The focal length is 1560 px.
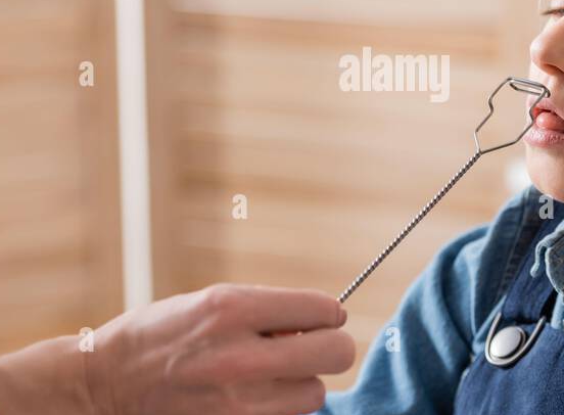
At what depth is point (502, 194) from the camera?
7.77ft

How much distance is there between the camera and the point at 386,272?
2451mm

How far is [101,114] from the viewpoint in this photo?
2.62 m

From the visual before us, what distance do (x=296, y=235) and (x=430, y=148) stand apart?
29 centimetres

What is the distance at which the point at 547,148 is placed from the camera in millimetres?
1061

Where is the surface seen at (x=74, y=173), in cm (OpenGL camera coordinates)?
(-34, 6, -263)

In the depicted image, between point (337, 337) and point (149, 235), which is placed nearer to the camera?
point (337, 337)

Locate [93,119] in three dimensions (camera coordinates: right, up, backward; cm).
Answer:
(-31, 15, -262)

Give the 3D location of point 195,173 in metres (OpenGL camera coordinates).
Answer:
(-0.14, 0.06, -2.65)

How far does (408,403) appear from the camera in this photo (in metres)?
1.18

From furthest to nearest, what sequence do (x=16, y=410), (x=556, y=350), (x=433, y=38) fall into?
(x=433, y=38) → (x=556, y=350) → (x=16, y=410)

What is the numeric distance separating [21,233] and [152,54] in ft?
1.19

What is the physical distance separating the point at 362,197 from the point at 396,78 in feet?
0.66

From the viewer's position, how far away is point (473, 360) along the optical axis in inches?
46.2

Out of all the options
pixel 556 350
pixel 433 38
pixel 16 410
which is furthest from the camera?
pixel 433 38

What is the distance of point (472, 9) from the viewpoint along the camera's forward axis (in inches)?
92.7

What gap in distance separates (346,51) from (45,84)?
496 mm

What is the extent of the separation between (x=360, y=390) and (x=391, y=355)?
1.5 inches

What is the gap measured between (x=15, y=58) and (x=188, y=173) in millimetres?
345

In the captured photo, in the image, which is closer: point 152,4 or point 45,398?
point 45,398

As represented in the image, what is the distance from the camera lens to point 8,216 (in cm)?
259

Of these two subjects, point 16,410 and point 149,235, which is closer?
point 16,410

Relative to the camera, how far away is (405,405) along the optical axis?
3.89 feet
